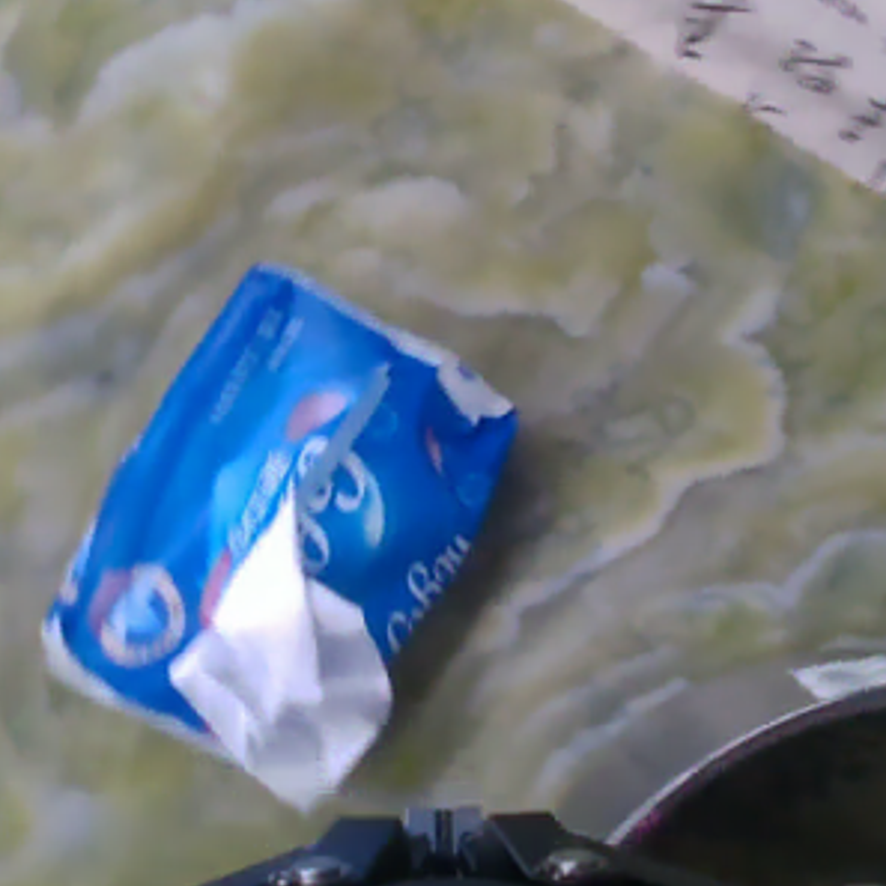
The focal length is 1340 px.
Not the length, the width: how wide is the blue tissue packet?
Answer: Approximately 4.2 inches.
